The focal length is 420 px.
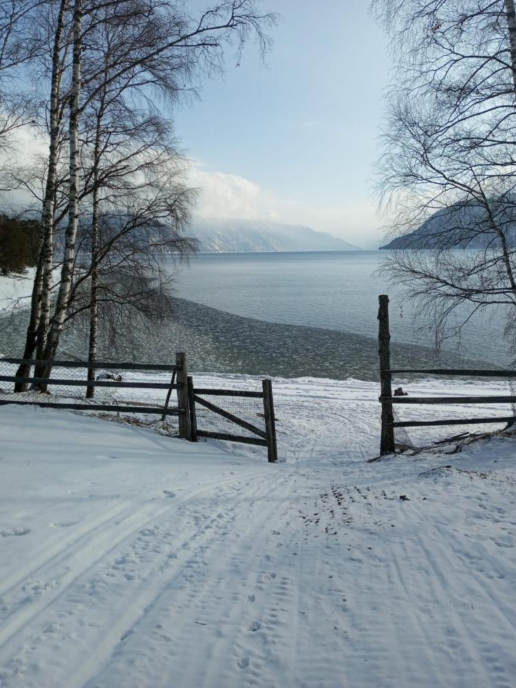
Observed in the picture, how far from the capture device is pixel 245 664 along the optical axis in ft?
8.58

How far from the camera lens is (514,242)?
25.3 ft

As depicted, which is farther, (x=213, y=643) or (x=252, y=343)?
(x=252, y=343)

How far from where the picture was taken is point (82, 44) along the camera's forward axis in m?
8.63

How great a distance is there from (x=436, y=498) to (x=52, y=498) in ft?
14.4

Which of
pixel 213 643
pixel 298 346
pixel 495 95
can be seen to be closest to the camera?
pixel 213 643

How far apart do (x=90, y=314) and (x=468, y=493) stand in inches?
427

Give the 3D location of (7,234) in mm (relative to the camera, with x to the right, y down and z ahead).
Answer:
(-24865, -10910, 42062)

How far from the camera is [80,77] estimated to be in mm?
8766

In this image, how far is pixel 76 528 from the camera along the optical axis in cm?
419

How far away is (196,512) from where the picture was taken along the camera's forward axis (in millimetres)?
4883

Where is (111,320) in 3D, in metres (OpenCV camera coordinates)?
(-4.07, -0.66, 11.71)

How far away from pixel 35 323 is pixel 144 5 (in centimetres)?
743

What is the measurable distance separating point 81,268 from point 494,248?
10.1 m

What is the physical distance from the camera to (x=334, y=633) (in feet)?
9.28

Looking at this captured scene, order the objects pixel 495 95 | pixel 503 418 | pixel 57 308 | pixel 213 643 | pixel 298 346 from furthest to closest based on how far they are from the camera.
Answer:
1. pixel 298 346
2. pixel 57 308
3. pixel 503 418
4. pixel 495 95
5. pixel 213 643

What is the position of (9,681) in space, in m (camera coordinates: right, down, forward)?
(-1.44, 1.96, 2.45)

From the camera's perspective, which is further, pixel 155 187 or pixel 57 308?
pixel 155 187

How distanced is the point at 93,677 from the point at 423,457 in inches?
259

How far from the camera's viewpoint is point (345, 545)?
13.2ft

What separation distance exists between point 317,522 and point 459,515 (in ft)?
4.83

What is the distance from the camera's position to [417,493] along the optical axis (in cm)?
517

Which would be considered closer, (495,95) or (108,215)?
(495,95)
